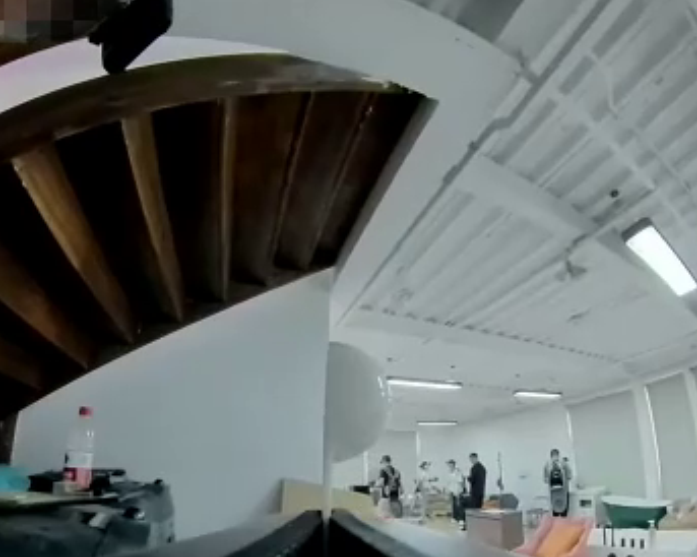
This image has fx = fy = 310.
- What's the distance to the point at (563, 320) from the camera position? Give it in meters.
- 2.910 m
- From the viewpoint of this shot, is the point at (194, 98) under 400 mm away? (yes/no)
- No
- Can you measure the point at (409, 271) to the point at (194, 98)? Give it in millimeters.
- 1884 mm
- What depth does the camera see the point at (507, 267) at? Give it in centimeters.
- 226.7 cm
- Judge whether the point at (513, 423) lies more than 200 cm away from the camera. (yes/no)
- Yes
